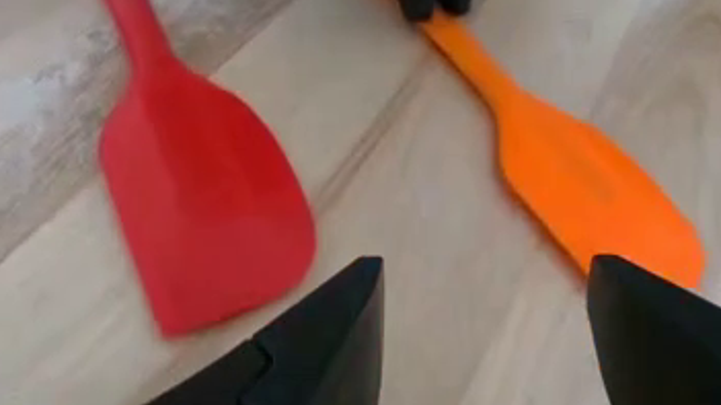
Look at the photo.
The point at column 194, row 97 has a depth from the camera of 17 cm.
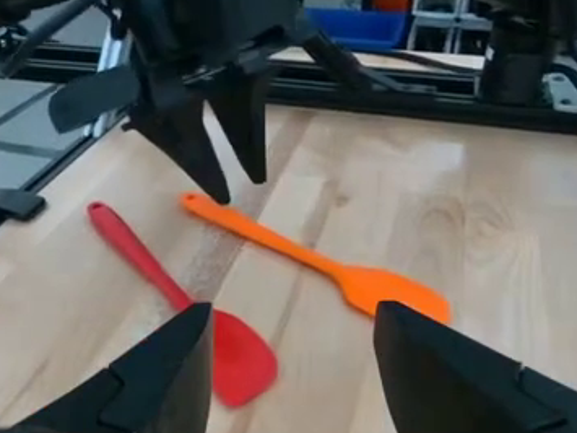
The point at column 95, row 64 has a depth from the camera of 62 cm.
